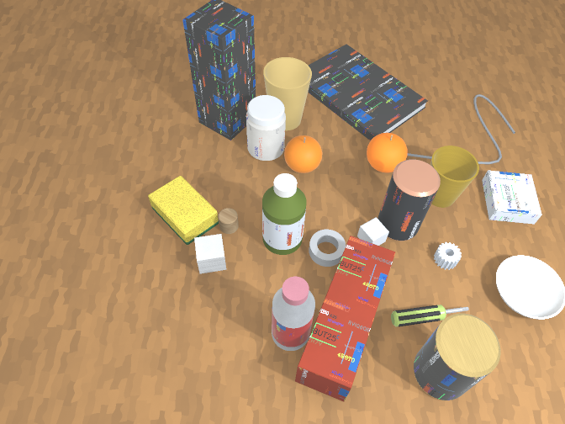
In this image, the depth of the cup at (454, 169) is roughly 76.9 cm.
The depth of the box at (221, 65) is 71.6 cm.
The z-distance from the camera to the cylinder at (228, 220) is 71.3 cm.
The surface at (425, 171) has a depth from the camera of 65.8 cm.
Measured in 3D, the distance from the cylinder at (228, 220) to the cup at (454, 169) is 37.2 cm.
